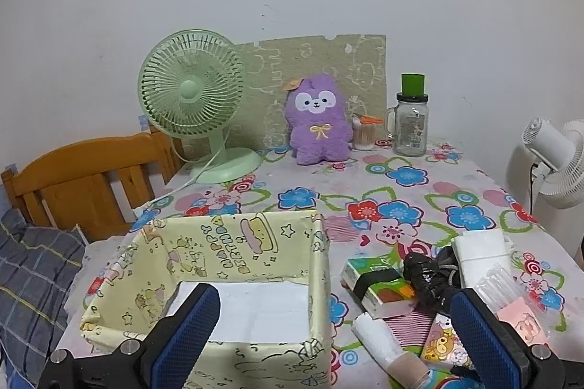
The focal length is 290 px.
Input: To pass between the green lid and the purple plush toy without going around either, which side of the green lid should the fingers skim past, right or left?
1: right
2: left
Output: 2
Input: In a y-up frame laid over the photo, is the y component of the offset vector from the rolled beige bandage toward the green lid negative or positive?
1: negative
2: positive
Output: 2
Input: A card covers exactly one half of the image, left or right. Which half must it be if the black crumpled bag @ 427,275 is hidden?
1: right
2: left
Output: 1
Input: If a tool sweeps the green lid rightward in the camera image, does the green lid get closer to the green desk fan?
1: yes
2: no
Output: 2
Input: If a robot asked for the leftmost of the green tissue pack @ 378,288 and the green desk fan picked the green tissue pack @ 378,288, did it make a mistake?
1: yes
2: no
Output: 1
